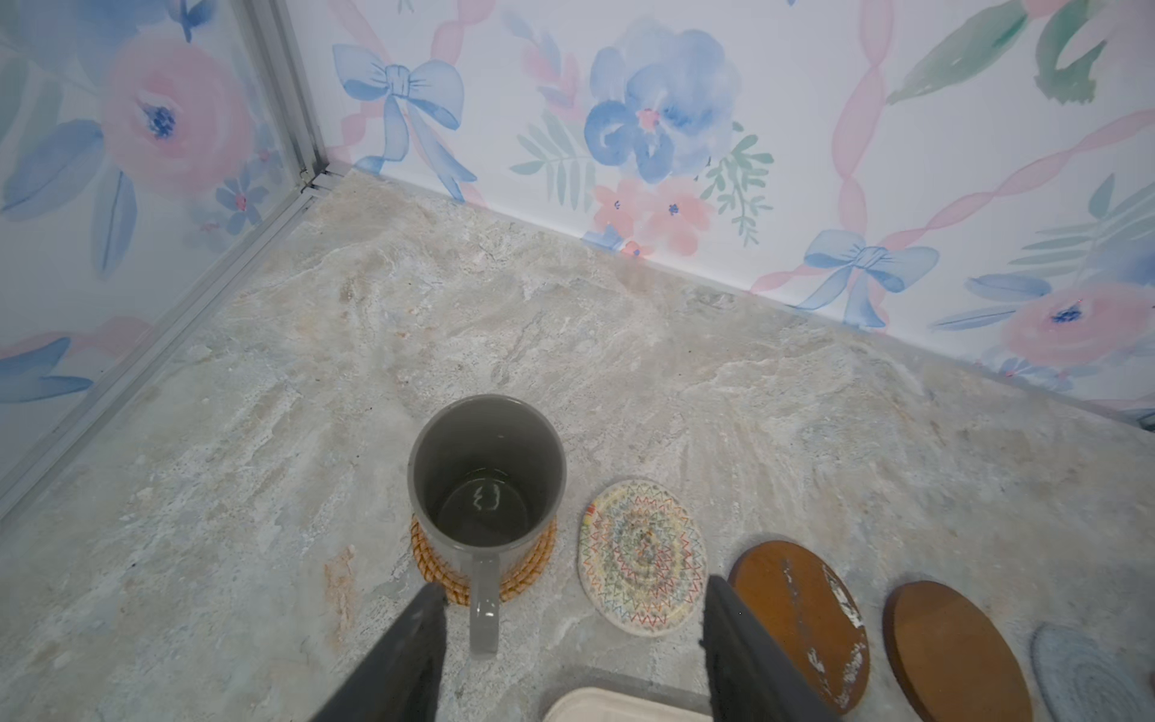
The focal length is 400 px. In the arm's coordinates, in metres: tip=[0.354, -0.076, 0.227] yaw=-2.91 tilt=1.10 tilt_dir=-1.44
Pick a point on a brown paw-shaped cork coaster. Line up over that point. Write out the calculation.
Brown paw-shaped cork coaster: at (791, 590)
Where the gripper would land: (499, 658)
Offset right in the picture ≈ 0.224 m
Offset up in the picture ≈ 0.041 m
Picture right, in the arm's axes = (cos(yaw), sin(yaw)) = (cos(-2.91), sin(-2.91)) = (-0.973, -0.230)
Picture up, in the arm's axes = (-sin(yaw), cos(yaw)) = (0.230, -0.973)
Move = offset right · picture right + offset up · picture up = 0.224 · (-0.973, -0.230) + 0.041 · (0.230, -0.973) = (-0.209, -0.091) m
New position = tip + move = (0.354, -0.076) + (-0.209, -0.091) = (0.145, -0.167) m
Length of the move = √((-0.209)² + (-0.091)²) = 0.228 m
Lined up already (within 0.02 m)? 0.228 ≥ 0.02, so no
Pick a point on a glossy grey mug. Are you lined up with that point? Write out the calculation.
Glossy grey mug: at (487, 457)
Where the gripper would land: (499, 658)
Offset right in the picture ≈ -0.021 m
Offset up in the picture ≈ 0.106 m
Picture right, in the arm's axes = (cos(yaw), sin(yaw)) = (cos(-2.91), sin(-2.91)) = (-0.973, -0.230)
Picture up, in the arm's axes = (-sin(yaw), cos(yaw)) = (0.230, -0.973)
Move = offset right · picture right + offset up · picture up = -0.021 · (-0.973, -0.230) + 0.106 · (0.230, -0.973) = (0.045, -0.098) m
New position = tip + move = (0.354, -0.076) + (0.045, -0.098) = (0.399, -0.174) m
Length of the move = √(0.045² + (-0.098)²) = 0.108 m
Lined up (within 0.02 m)? 0.108 ≥ 0.02, so no
